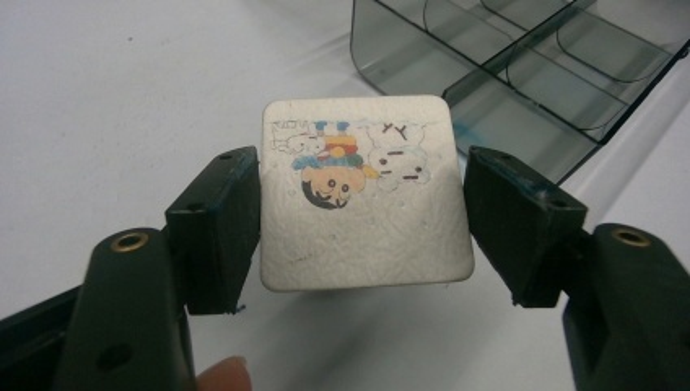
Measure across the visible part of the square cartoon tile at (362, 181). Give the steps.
Actual size ≈ 5.6 cm
Endpoints: (359, 98), (367, 286)
Apparent size = √((367 − 359)² + (286 − 98)²) = 188 px
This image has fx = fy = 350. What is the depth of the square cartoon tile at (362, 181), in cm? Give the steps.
Distance = focal length × actual size / apparent size = 350 × 5.6 / 188 = 10.4 cm
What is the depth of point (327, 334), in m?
0.122
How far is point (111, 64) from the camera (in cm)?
18.5
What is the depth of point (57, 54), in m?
0.186
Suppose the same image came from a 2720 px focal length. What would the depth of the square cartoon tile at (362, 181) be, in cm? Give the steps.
Distance = focal length × actual size / apparent size = 2720 × 5.6 / 188 = 81.0 cm
